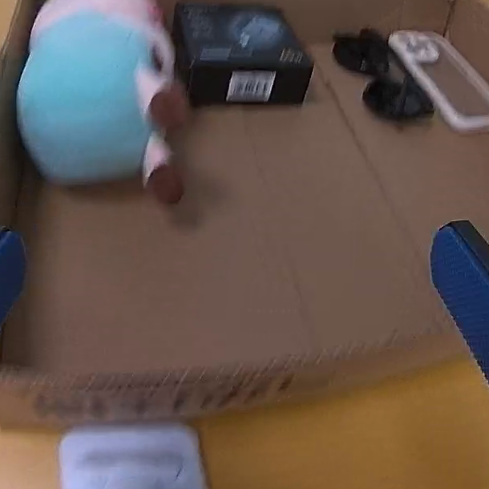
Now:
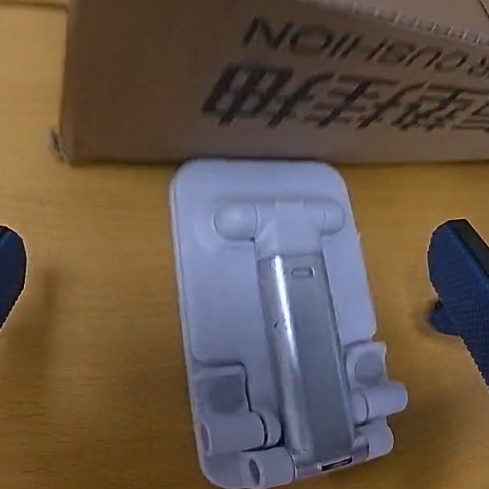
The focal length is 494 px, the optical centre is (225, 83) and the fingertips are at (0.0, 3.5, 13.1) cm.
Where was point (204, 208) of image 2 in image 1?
[77, 463]
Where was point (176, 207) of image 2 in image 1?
[62, 461]
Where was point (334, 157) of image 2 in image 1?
[187, 419]
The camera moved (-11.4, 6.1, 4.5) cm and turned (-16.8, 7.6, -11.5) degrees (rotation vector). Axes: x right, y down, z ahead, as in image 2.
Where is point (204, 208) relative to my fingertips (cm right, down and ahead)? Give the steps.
In image 1: (77, 463)
Lens distortion: too large to triangulate
Estimated depth ≈ 15.0 cm
Right of the camera = (x - centre x) · depth / focal length = (204 - 225) · 15.0 / 494 = -0.6 cm
Down from the camera = (y - centre y) · depth / focal length = (208 - 83) · 15.0 / 494 = 3.8 cm
From the fingertips = (right, down, depth) - fingertips = (-0.6, 3.8, 15.0) - (0.0, 3.5, 13.1) = (-0.6, 0.3, 1.9) cm
Between the fingers? no
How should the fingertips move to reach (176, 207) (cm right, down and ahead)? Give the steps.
In image 1: (62, 461)
Lens distortion: too large to triangulate
Estimated depth ≈ 15.2 cm
Right of the camera = (x - centre x) · depth / focal length = (176 - 225) · 15.2 / 494 = -1.5 cm
Down from the camera = (y - centre y) · depth / focal length = (207 - 83) · 15.2 / 494 = 3.8 cm
From the fingertips = (right, down, depth) - fingertips = (-1.5, 3.8, 15.2) - (0.0, 3.5, 13.1) = (-1.5, 0.3, 2.1) cm
Between the fingers? no
